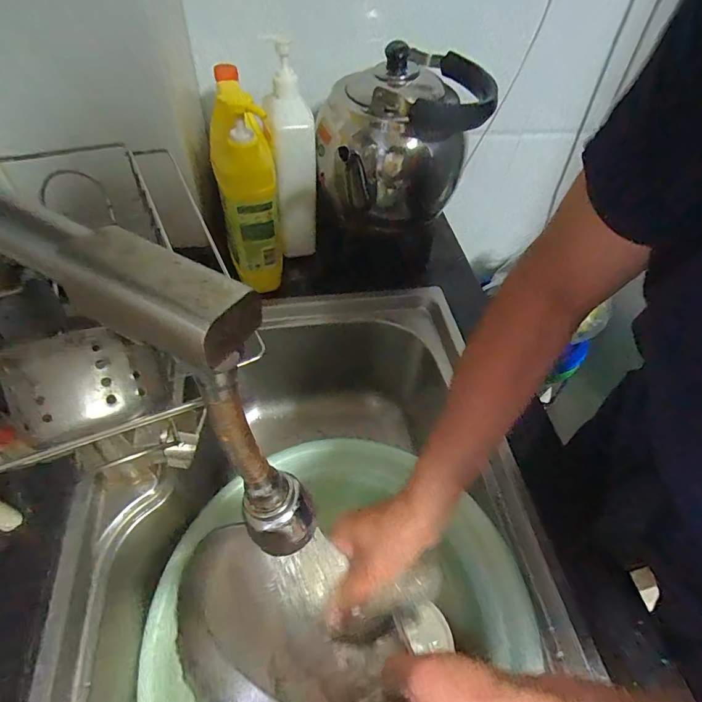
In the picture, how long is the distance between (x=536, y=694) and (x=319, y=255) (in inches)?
21.16

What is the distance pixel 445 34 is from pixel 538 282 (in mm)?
663

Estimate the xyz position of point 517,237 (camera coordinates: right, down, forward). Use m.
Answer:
(0.371, -0.253, 0.930)

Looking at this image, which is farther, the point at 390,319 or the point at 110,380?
the point at 390,319

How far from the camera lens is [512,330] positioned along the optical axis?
1.073 ft

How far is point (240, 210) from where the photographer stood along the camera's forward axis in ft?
1.548

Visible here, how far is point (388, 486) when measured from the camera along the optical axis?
520 millimetres

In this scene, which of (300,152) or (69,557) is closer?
(69,557)

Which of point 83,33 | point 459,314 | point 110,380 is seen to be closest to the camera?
point 110,380

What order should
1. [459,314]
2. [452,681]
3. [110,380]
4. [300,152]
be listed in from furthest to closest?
[459,314]
[300,152]
[452,681]
[110,380]

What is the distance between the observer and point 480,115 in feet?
1.600

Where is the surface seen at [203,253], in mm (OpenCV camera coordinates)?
(-207, -137, 587)

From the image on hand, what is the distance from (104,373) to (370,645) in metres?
0.297

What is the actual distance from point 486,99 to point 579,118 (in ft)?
1.240

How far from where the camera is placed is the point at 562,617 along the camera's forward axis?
381 mm

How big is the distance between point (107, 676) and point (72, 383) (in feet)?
1.247

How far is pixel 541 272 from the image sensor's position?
31.4 centimetres

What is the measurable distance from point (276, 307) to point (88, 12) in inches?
13.58

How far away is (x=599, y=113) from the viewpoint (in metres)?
0.720

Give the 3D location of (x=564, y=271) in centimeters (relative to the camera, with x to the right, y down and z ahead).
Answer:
(15.2, -5.7, 29.8)

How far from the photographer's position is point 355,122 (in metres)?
0.518

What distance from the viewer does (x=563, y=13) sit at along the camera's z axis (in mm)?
606

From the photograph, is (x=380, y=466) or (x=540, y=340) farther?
(x=380, y=466)
